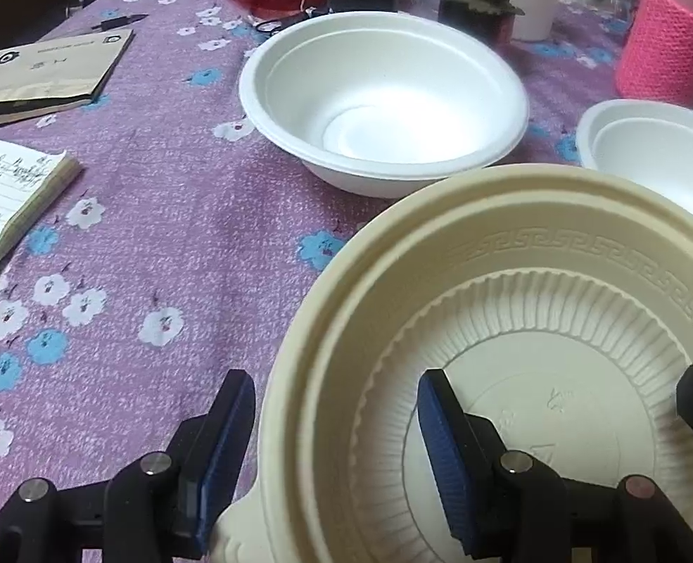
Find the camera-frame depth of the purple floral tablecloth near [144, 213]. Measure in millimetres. Approximately 189mm.
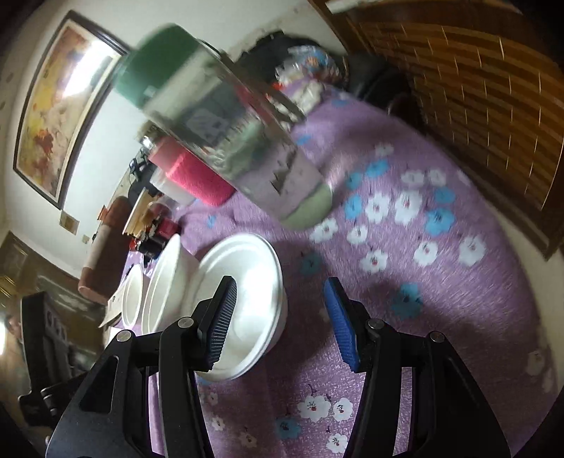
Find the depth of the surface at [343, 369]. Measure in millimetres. Approximately 125mm.
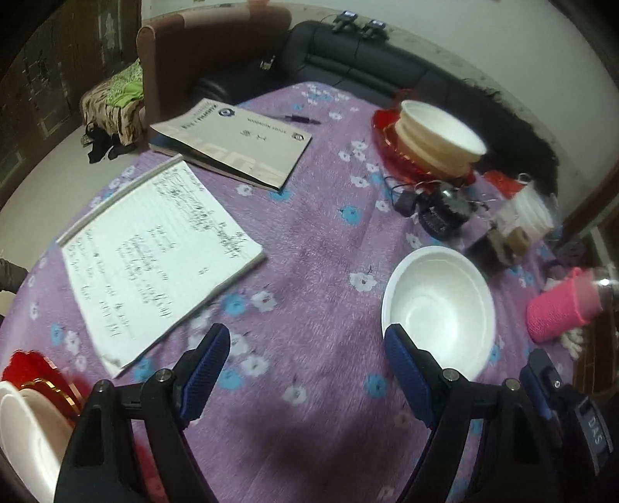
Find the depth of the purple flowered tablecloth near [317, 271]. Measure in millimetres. Approximately 223mm.
